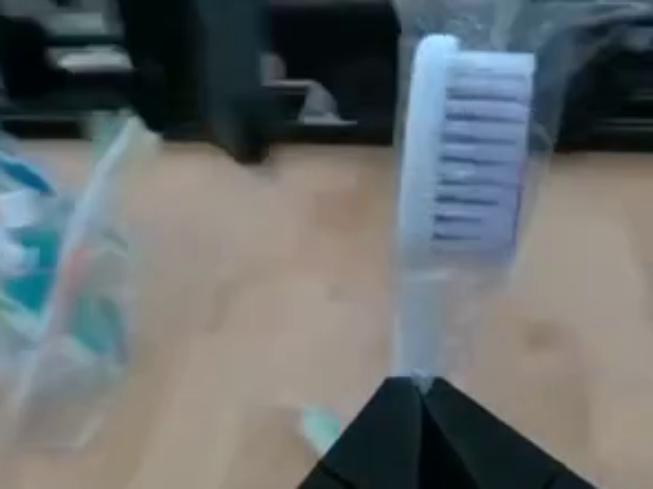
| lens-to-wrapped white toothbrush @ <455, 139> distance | 4.2 inches |
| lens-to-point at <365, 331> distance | 17.2 inches |
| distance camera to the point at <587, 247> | 19.0 inches |
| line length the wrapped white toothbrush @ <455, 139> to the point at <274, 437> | 11.8 inches |
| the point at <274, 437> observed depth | 14.9 inches |
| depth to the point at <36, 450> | 15.1 inches |
